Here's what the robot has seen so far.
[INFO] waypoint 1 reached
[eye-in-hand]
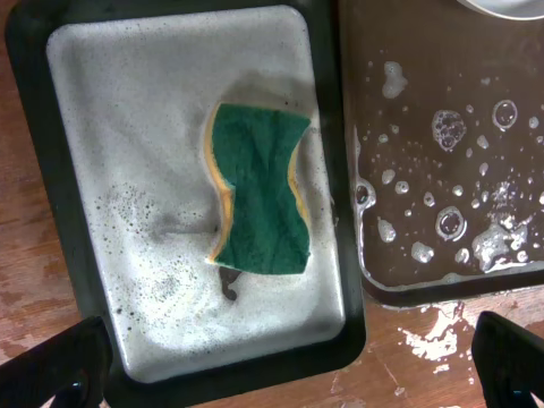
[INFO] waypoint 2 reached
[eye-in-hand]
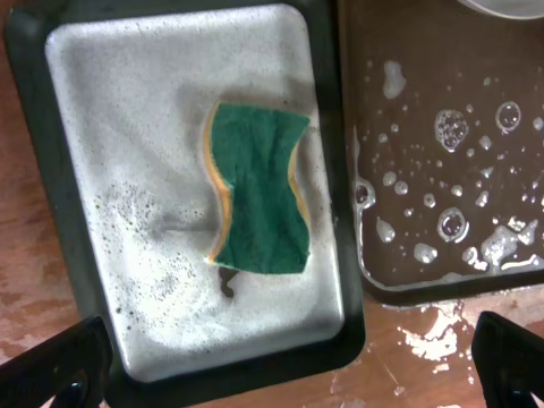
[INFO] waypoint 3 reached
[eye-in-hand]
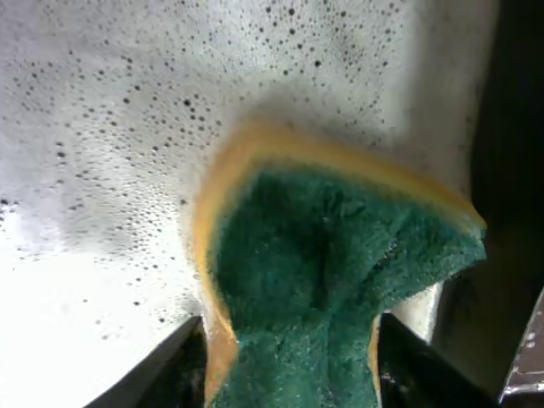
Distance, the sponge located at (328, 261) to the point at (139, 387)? It comes to 47mm.
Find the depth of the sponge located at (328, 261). It's about 88mm away.
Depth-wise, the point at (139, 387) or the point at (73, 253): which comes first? The point at (139, 387) is closest.
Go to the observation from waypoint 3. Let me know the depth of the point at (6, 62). Around 87mm.
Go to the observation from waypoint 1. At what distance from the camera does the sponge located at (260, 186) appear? Somewhere near 267mm.
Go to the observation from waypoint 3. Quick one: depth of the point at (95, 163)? Somewhere near 99mm.
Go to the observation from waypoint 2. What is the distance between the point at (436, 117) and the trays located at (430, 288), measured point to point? Best guess: 145mm.
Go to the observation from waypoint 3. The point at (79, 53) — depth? 87mm.
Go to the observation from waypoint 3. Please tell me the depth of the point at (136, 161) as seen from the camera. It's roughly 100mm from the lens.
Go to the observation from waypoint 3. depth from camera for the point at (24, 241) Roughly 108mm from the viewpoint.
